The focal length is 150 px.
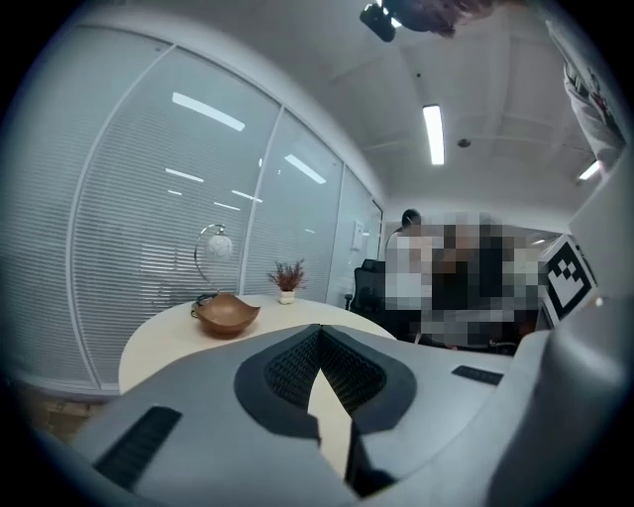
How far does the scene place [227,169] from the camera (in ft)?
2.645

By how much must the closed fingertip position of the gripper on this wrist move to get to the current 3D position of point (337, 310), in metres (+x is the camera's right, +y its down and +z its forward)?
(0.104, 0.297, 0.750)

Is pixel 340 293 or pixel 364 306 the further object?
pixel 340 293

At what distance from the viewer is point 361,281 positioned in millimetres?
1919

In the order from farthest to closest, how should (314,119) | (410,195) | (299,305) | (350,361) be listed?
(410,195), (314,119), (299,305), (350,361)

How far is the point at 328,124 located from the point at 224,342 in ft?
7.301

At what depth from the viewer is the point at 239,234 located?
934 mm

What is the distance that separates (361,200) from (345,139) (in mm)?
981

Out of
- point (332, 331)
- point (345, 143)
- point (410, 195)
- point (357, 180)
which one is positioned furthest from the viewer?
point (410, 195)

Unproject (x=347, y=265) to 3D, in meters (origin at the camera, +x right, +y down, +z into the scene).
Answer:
(0.418, 0.201, 2.157)

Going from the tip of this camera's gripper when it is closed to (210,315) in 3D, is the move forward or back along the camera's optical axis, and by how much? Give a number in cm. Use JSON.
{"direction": "forward", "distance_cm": 36.1}

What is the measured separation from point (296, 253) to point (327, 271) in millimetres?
556

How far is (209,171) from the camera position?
2.377ft

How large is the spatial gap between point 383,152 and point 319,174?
231.7cm

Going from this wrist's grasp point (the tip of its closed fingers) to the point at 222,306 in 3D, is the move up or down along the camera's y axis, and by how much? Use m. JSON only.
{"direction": "down", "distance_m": 0.171}

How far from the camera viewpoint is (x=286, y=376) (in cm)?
6.8

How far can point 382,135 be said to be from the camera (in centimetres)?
233.9

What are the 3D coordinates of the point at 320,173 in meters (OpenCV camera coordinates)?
(0.020, -0.840, 1.495)

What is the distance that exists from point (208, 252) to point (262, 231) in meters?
0.523

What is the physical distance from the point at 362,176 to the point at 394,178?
171.2 cm

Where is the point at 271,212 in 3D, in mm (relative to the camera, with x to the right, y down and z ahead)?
(-357, -305, 1100)

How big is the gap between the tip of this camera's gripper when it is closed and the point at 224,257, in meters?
0.641

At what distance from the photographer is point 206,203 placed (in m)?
0.746

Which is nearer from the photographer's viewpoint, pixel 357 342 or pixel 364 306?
pixel 357 342

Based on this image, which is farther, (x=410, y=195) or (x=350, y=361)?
(x=410, y=195)

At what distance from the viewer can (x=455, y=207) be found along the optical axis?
101.13 inches

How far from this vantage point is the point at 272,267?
116.0cm
